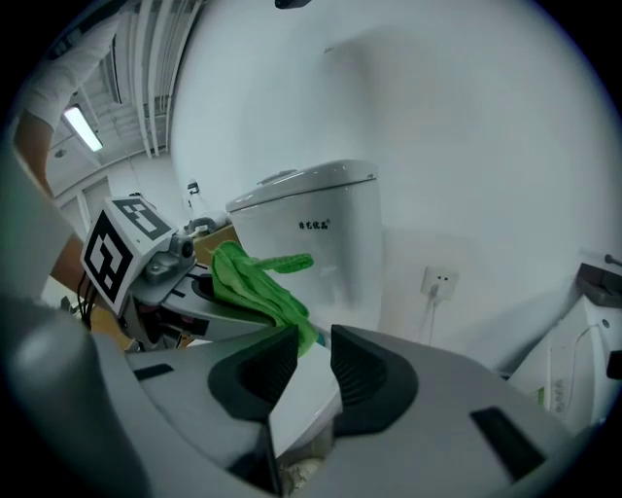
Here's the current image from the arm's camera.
Need depth of the spot at pixel (400, 348) from the camera. I need it in m. Round it. Answer: 0.06 meters
If you measured straight from the spot at pixel (196, 228) to the spot at pixel (400, 348) with a ruler, what would you get? I need it in m. Round it. Answer: 0.69 meters
Using depth, how far is the spot at pixel (250, 201) from the spot at pixel (388, 179)? I need it in m. Round it. Answer: 0.29 meters
What's the range from the camera to the spot at pixel (388, 179)? I need it in m. Round it. Answer: 0.28 meters
I'm wondering how far the spot at pixel (347, 214) is from the spot at pixel (265, 118). I need it in m. Round it. Answer: 0.51 meters
What's the distance to the spot at pixel (250, 201) from the camera position? I need it in m. Round it. Answer: 0.25 meters
whether the spot at pixel (196, 228) is farther from the viewer than the spot at pixel (265, 118)
Reply YES or NO. Answer: YES
